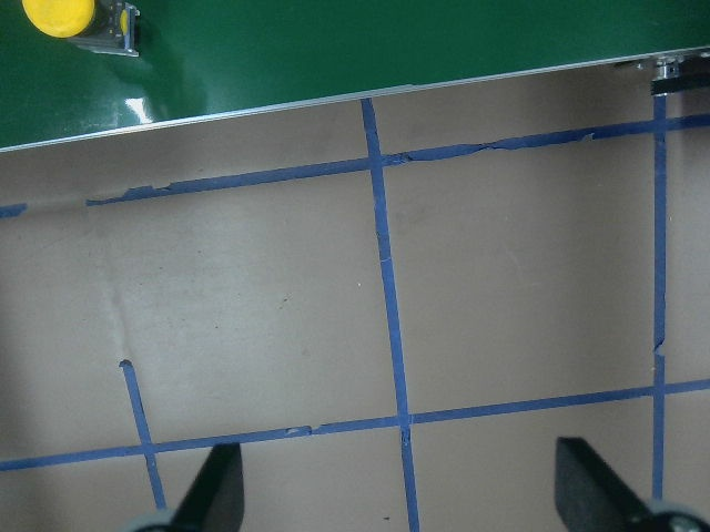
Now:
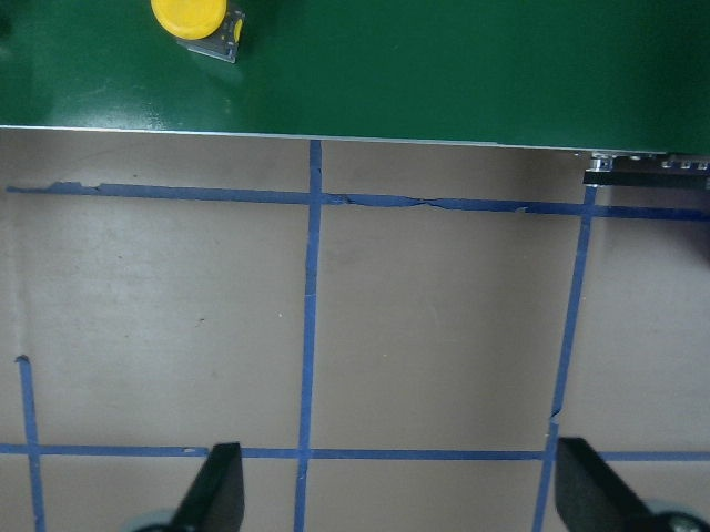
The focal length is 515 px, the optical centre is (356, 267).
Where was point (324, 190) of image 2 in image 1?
[383, 152]
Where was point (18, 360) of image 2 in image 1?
[121, 365]
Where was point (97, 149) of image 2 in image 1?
[162, 150]
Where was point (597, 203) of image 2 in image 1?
[669, 116]
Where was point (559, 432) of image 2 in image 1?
[666, 363]
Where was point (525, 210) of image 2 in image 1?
[592, 136]
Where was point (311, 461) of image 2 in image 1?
[412, 427]
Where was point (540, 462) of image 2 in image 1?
[651, 398]
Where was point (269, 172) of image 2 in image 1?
[326, 143]
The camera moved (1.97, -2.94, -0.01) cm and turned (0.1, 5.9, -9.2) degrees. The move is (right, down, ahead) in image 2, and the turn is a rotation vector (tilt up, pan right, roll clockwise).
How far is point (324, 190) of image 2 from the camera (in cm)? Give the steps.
Same point in image 1: (383, 152)
Lens distortion: small
Without the rotation = (383, 152) rotated by (-0.1, -5.9, 9.2) degrees = (348, 155)
Parallax in y = 155 − 190 = -35 px
Pixels from centre = 155 − 267 = -112 px
Depth = (focal length × move down − pixels from centre × move ahead) ÷ parallax = (515 × (-2.94) − (-112) × (-0.01)) ÷ (-35) = (-1514.1 − 1.12) ÷ (-35) = -1515.22 ÷ (-35) = 43.3 cm
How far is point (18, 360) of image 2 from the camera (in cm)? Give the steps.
Same point in image 1: (121, 365)
Lens distortion: small
Without the rotation = (121, 365) rotated by (-0.1, -5.9, 9.2) degrees = (40, 326)
Parallax in y = 326 − 360 = -34 px
Pixels from centre = 326 − 267 = 59 px
Depth = (focal length × move down − pixels from centre × move ahead) ÷ parallax = (515 × (-2.94) − 59 × (-0.01)) ÷ (-34) = (-1514.1 − (-0.59)) ÷ (-34) = -1513.51 ÷ (-34) = 44.5 cm
